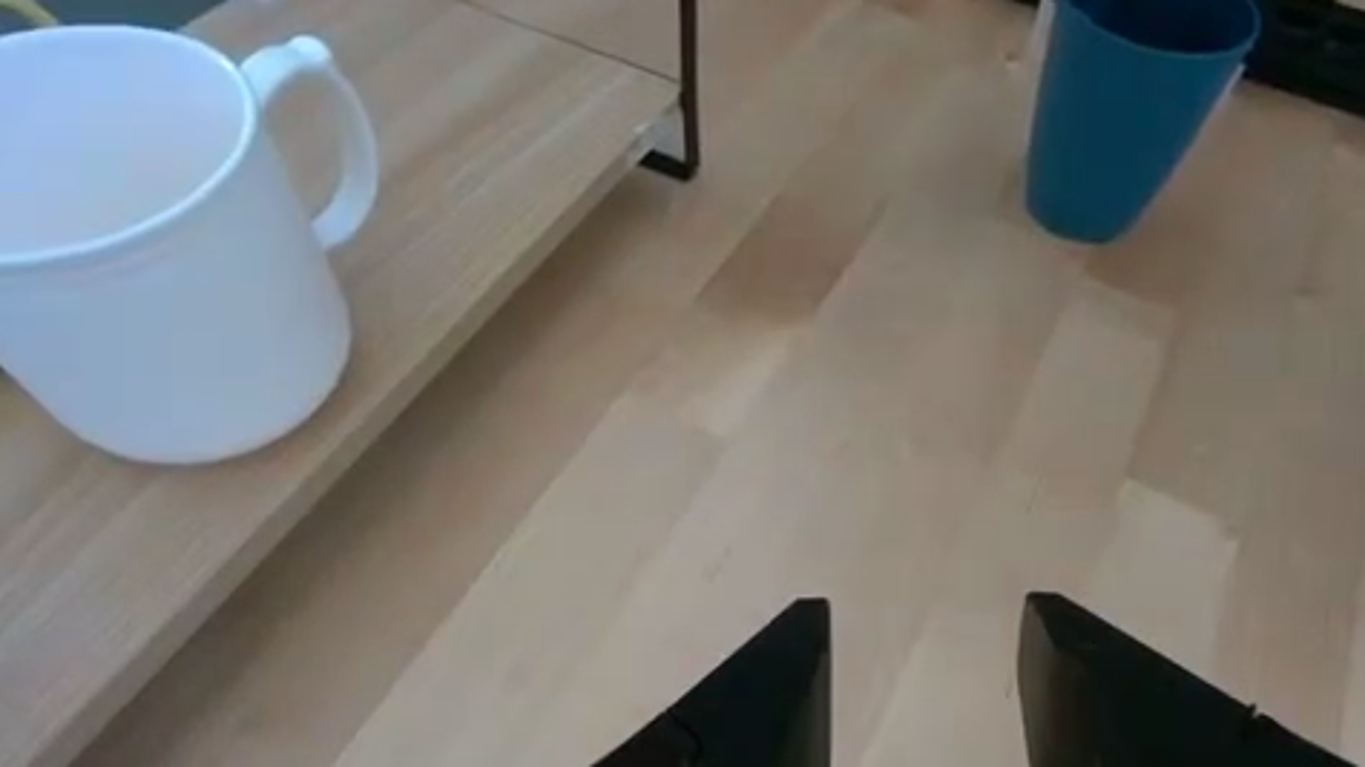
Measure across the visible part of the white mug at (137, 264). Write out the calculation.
Actual span ≈ 11.5 cm
Edge pixels: (137, 27), (137, 461)
Span in the image = 461 - 27 = 434 px
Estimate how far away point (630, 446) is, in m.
0.352
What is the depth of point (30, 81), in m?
0.232
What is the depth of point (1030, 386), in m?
0.390
